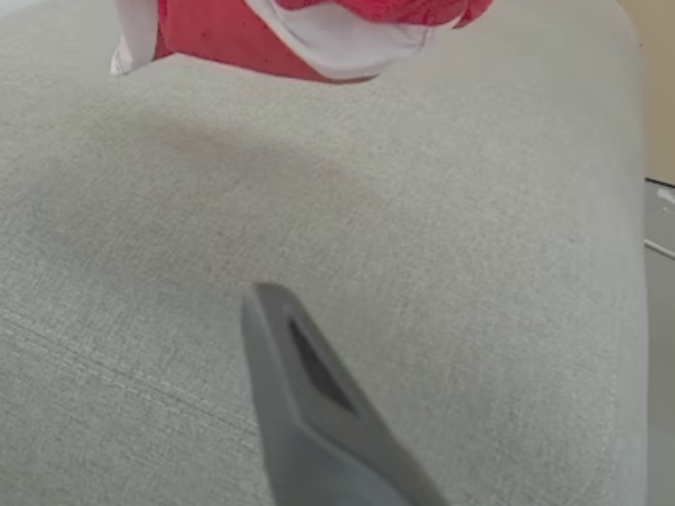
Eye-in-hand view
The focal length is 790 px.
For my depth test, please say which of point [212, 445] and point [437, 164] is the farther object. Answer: point [437, 164]
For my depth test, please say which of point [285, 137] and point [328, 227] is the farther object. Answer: point [285, 137]
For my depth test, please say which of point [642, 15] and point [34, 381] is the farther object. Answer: point [642, 15]
